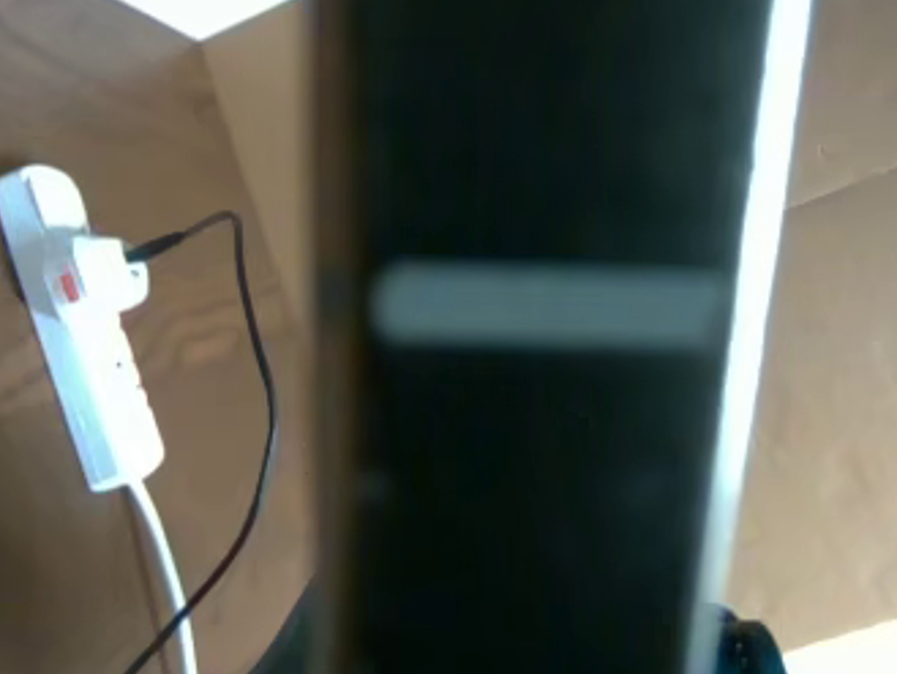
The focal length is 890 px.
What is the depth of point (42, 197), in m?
0.55
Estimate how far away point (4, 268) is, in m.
0.54
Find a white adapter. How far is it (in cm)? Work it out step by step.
Position in the image: (83, 285)
Edges: (44, 166), (149, 471)
Apparent size = √((149 - 44)² + (471 - 166)²) = 323 px
True size ≈ 20.4 cm
Depth = focal length · true size / apparent size = 890 · 20.4 / 323 = 56.2 cm
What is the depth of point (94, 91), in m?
0.73
